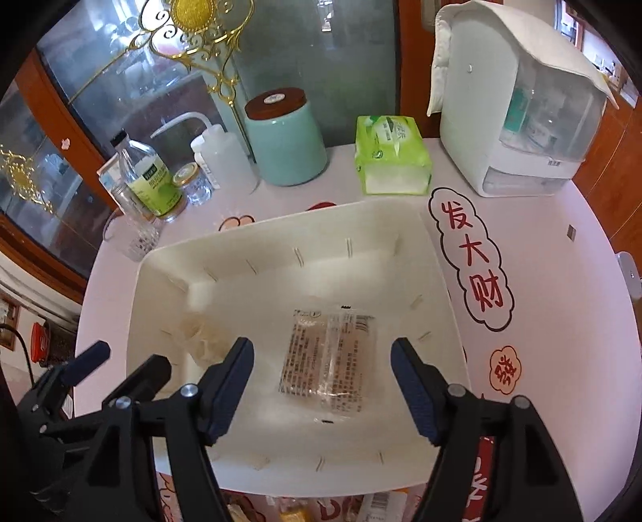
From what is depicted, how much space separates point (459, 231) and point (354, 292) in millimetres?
170

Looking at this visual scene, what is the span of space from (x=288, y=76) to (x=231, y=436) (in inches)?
20.35

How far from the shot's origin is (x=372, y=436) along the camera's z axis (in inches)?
8.10

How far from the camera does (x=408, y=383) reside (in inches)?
3.55

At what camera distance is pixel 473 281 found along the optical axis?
0.852 ft

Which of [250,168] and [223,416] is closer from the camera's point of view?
[223,416]

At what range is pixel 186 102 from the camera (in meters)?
0.294

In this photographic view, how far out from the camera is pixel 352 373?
19.9cm

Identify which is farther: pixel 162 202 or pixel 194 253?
pixel 162 202

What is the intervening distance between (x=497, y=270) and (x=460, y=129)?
0.208m

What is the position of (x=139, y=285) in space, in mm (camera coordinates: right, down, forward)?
(-212, 10, 228)

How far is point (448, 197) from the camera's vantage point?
1.045 ft

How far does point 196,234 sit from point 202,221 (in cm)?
2.7

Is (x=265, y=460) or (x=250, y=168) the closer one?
(x=265, y=460)

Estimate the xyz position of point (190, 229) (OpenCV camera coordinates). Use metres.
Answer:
(-0.223, -0.079, 0.369)

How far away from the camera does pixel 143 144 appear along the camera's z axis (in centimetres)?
27.5

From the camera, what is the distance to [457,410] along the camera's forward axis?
0.062 m
